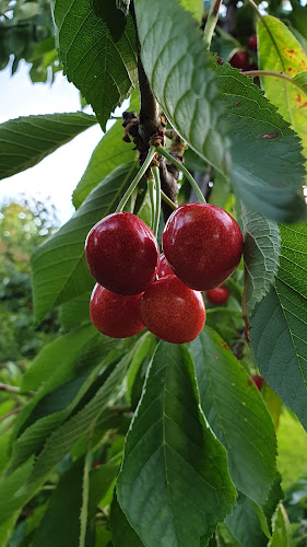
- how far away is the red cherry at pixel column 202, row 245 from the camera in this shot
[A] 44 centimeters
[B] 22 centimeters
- [B]
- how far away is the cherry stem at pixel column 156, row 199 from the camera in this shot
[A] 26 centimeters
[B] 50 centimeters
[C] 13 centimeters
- [A]
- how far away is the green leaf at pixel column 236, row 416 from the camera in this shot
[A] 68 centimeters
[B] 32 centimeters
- [B]
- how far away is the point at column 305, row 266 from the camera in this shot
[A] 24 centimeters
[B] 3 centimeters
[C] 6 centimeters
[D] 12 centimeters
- [A]
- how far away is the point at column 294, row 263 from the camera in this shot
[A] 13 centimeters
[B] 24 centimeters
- [B]
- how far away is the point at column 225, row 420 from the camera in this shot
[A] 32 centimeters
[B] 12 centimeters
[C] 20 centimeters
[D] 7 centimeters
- [A]
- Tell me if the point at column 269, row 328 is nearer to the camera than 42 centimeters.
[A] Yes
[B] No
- [A]
